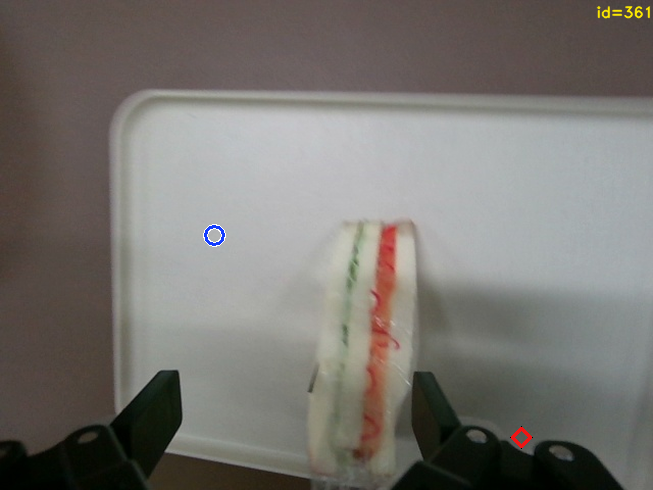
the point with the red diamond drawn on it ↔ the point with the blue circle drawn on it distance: 10 inches
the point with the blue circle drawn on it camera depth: 11 inches
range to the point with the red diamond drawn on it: 10 inches
